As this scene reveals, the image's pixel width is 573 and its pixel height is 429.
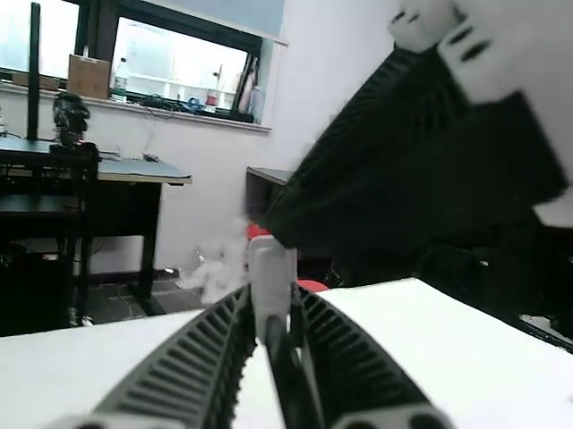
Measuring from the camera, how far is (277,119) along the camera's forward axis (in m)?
2.58

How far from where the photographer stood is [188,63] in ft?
7.67

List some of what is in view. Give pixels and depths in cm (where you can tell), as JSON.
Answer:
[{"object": "white plug", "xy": [270, 266], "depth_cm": 11.3}, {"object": "dark desk", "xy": [117, 171], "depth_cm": 169.6}, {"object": "window", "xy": [180, 63]}, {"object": "white worktop", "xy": [430, 340], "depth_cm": 52.6}]

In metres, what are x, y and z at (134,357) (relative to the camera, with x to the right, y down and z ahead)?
(-0.155, 0.145, 0.416)

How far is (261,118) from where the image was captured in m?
2.52

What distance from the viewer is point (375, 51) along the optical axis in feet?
9.18

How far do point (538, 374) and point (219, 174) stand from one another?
2.16 metres

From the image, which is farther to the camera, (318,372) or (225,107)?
(225,107)

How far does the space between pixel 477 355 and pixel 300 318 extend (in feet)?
1.59

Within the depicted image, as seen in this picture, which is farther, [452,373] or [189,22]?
[189,22]

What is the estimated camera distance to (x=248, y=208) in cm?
258.7

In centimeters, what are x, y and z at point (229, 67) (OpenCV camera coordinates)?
(-34.4, -89.9, 245.1)

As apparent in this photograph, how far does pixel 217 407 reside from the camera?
80mm

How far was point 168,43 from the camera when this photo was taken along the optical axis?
7.439 feet

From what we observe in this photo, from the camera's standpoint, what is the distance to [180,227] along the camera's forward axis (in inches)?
95.28

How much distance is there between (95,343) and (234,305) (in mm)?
385

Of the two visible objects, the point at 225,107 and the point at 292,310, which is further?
the point at 225,107

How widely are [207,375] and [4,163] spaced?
1.40 meters
